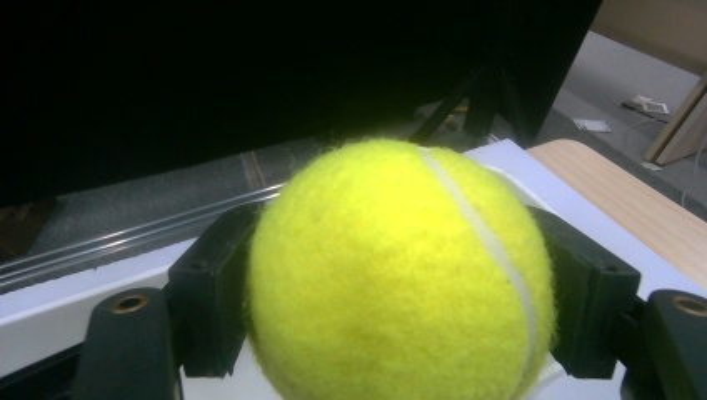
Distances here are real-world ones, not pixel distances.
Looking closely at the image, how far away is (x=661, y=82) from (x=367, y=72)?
5.750 feet

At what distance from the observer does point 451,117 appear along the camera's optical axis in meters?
1.60

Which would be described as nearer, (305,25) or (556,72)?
(305,25)

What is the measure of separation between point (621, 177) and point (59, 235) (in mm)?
1395

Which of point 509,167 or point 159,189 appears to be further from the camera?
point 159,189

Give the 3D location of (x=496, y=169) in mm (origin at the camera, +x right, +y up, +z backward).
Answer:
(133, 28, -336)

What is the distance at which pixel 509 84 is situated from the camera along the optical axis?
4.133 feet

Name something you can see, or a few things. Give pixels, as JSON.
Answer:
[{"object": "tennis ball", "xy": [401, 275]}]

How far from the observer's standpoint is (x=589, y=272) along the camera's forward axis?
68 millimetres

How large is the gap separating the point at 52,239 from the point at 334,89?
3.184 feet

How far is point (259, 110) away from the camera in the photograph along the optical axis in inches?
40.47

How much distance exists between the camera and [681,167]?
1.40 metres

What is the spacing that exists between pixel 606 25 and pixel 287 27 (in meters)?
1.29

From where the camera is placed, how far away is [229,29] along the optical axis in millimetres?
825

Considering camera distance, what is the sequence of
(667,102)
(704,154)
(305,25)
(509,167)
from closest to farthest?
(509,167) → (305,25) → (704,154) → (667,102)

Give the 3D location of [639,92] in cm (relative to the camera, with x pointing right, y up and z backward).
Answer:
(143.6, 53.8, -180.3)

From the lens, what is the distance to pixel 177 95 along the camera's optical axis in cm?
89.4

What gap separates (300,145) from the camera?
4.711 ft
